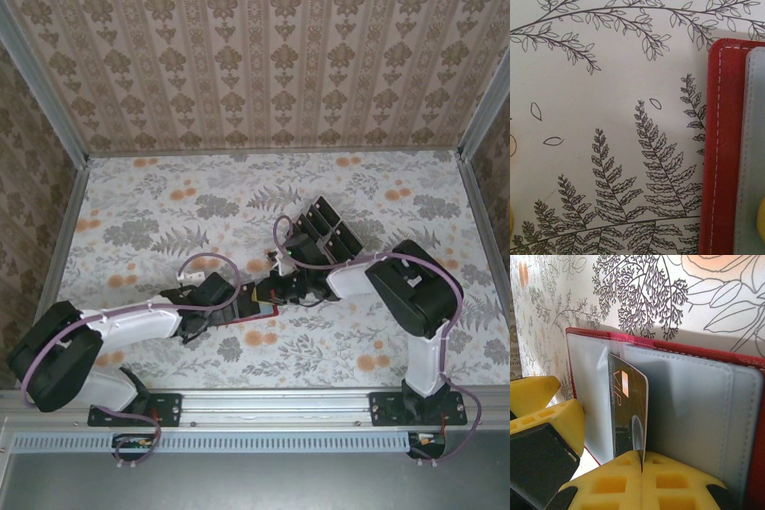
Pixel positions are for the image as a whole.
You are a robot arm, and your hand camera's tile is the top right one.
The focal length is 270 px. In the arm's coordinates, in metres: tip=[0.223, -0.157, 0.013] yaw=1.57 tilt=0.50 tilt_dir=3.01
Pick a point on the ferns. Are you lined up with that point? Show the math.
Ferns: at (618, 185)
Going straight down, the gripper lands at: (645, 204)
Error right in the image ≈ -0.009 m
Error up in the image ≈ 0.007 m
Image right, in the arm's axes = (cos(yaw), sin(yaw)) = (cos(1.57), sin(1.57)) = (0.001, 1.000)
Image up, in the arm's axes = (-sin(yaw), cos(yaw)) = (-1.000, 0.001)
Move = error right × image right + error up × image up = -0.009 × (0.001, 1.000) + 0.007 × (-1.000, 0.001) = (-0.007, -0.009) m
Target = tip + move = (0.223, -0.157) + (-0.007, -0.009) = (0.216, -0.166) m
Length of the move = √((-0.007)² + (-0.009)²) = 0.011 m
Lined up (within 0.02 m)? 0.011 < 0.02, so yes
